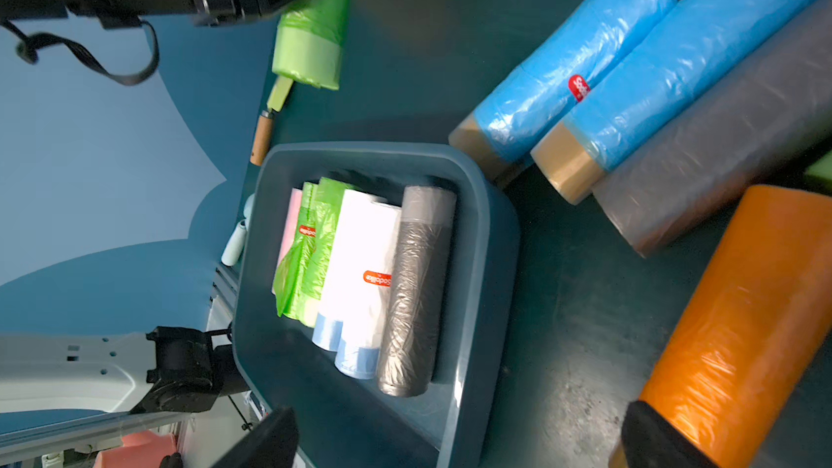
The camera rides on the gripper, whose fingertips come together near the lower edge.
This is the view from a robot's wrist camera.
* **the orange roll located at x=801, y=241 vertical displacement from TCP boresight, wrist camera:** 31 mm up
* **the green roll located at x=289, y=272 distance to camera:** 374 mm
* **the green roll located at x=289, y=272 sideways correction:** 181 mm left
* **side offset from the gripper to the dark grey roll located at x=765, y=132:** 131 mm right
* **required lateral move for the orange roll located at x=801, y=241:** right
* **the dark grey roll located at x=765, y=132 ahead of fingertips along the gripper's axis:** 84 mm
